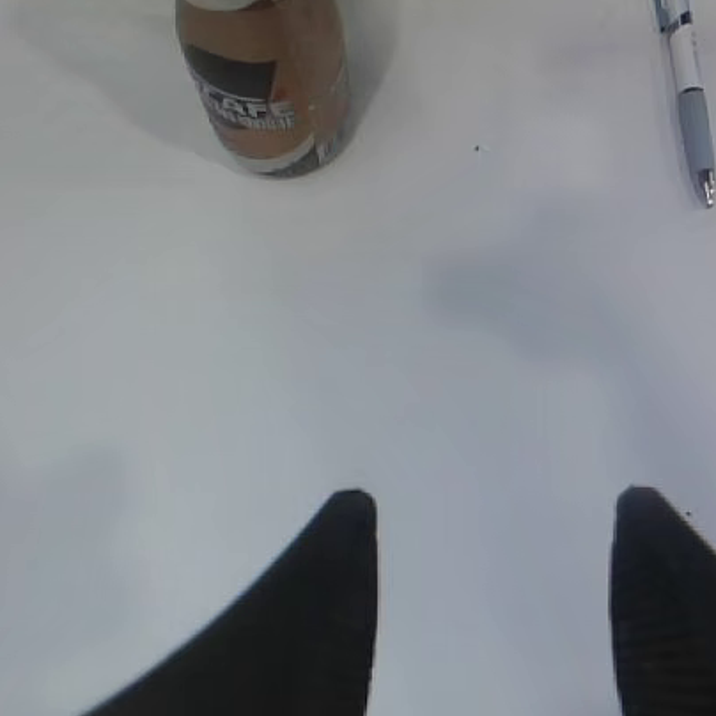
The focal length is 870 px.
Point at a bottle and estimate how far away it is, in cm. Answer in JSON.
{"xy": [259, 31], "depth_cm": 28.2}
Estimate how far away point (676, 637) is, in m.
0.09
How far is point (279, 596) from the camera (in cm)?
8.9
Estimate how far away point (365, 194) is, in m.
0.38
